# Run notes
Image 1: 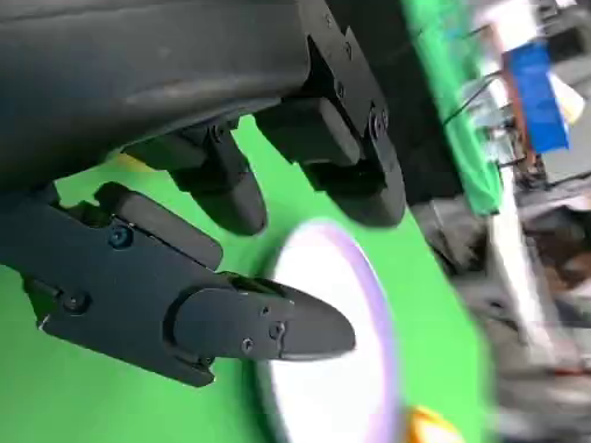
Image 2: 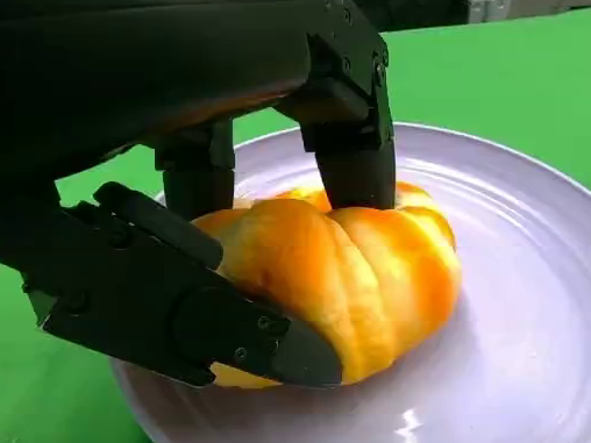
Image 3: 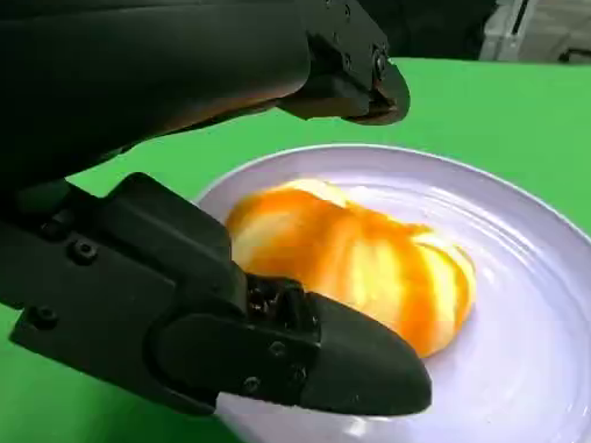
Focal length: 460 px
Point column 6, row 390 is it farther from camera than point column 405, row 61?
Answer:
no
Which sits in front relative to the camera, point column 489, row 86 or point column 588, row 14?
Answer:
point column 489, row 86
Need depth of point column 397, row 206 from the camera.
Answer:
25.1cm
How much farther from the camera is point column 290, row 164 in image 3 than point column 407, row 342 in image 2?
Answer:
12.0cm
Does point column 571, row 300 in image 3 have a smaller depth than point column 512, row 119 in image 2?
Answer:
yes
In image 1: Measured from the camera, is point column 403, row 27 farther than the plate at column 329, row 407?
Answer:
yes
